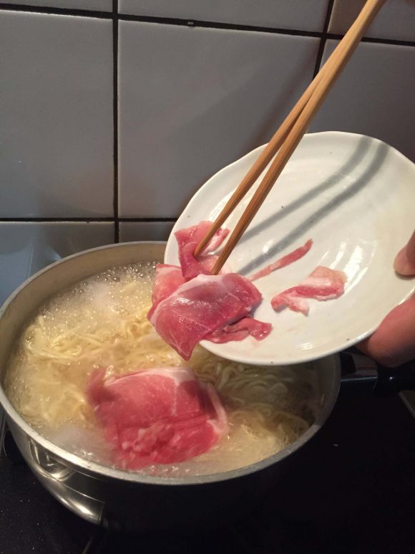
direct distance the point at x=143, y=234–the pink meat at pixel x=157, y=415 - 125 mm
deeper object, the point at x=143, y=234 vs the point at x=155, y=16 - the point at x=143, y=234
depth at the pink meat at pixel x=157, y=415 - 420 mm
